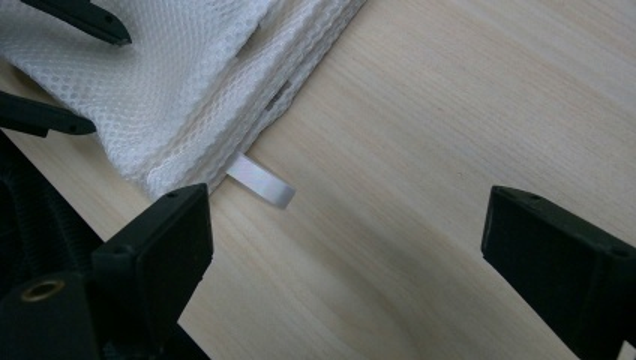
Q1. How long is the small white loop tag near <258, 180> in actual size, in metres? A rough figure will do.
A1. about 0.03 m

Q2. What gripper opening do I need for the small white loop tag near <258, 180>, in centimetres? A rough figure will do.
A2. about 1 cm

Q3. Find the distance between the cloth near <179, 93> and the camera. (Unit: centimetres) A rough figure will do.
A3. about 15 cm

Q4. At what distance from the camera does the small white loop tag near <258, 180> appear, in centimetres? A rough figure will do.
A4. about 14 cm

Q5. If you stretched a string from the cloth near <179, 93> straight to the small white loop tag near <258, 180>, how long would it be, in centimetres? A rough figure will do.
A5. about 6 cm

